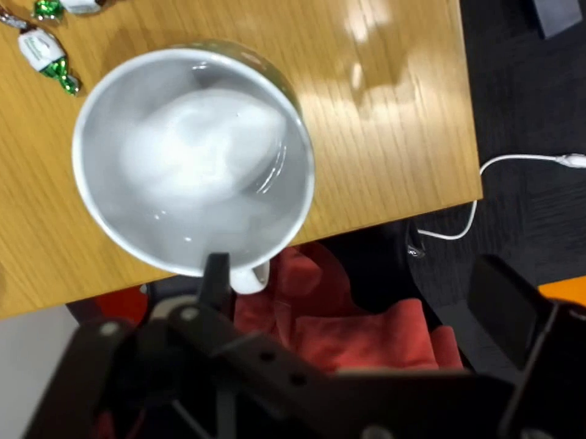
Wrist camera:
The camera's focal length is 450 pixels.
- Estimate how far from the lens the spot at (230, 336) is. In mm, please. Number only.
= 101
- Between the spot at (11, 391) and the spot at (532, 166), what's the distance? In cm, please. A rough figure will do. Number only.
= 126
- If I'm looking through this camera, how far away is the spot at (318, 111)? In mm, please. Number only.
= 292
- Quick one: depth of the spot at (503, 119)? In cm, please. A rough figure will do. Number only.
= 105
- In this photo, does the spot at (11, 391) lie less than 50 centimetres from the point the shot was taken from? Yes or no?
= no
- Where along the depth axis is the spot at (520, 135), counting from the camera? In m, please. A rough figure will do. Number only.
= 1.07
